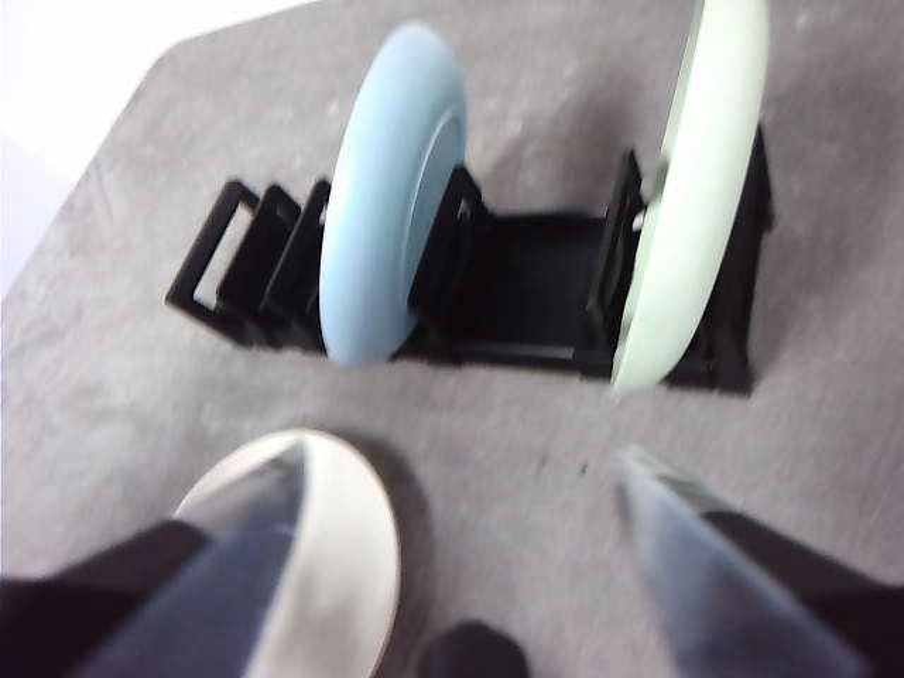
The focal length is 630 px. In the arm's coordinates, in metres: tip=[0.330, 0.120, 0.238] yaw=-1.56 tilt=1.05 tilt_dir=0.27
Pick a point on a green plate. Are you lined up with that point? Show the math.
Green plate: pixel (692, 185)
Spot straight below the gripper: (655, 646)
Gap right in the image ≈ 0.061 m
Gap up in the image ≈ 0.104 m
Image right, in the arm's axes = (cos(yaw), sin(yaw)) = (cos(-1.56), sin(-1.56)) = (0.011, -1.000)
Image up, in the arm's axes = (-sin(yaw), cos(yaw)) = (1.000, 0.011)
Move = gap right × image right + gap up × image up = 0.061 × (0.011, -1.000) + 0.104 × (1.000, 0.011) = (0.105, -0.060) m
New position = tip + move = (0.330, 0.120) + (0.105, -0.060) = (0.435, 0.060) m
Distance to move = √(0.105² + (-0.060)²) = 0.121 m
Lined up (within 0.02 m)? 0.121 ≥ 0.02, so no
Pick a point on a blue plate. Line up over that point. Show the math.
Blue plate: pixel (389, 198)
Spot straight below the gripper: (655, 646)
Gap right in the image ≈ -0.062 m
Gap up in the image ≈ 0.164 m
Image right, in the arm's axes = (cos(yaw), sin(yaw)) = (cos(-1.56), sin(-1.56)) = (0.011, -1.000)
Image up, in the arm's axes = (-sin(yaw), cos(yaw)) = (1.000, 0.011)
Move = gap right × image right + gap up × image up = -0.062 × (0.011, -1.000) + 0.164 × (1.000, 0.011) = (0.163, 0.064) m
New position = tip + move = (0.330, 0.120) + (0.163, 0.064) = (0.493, 0.184) m
Distance to move = √(0.163² + 0.064²) = 0.175 m
Already lined up (within 0.02 m)? 0.175 ≥ 0.02, so no
